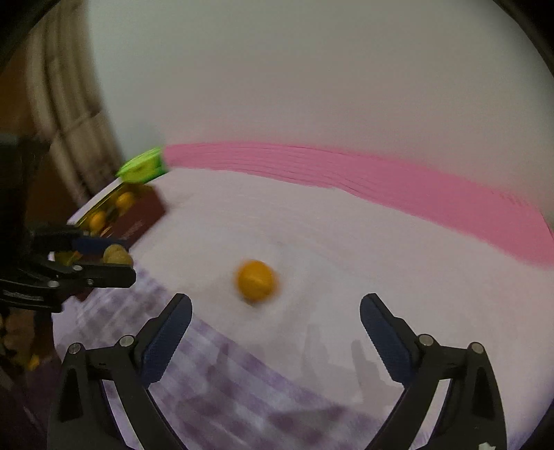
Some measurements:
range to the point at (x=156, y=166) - 0.465 m
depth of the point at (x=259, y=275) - 0.182 m
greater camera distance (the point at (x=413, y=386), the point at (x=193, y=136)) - the point at (x=193, y=136)
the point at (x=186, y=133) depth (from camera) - 0.624 m
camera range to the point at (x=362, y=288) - 0.188 m
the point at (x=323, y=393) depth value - 0.126 m
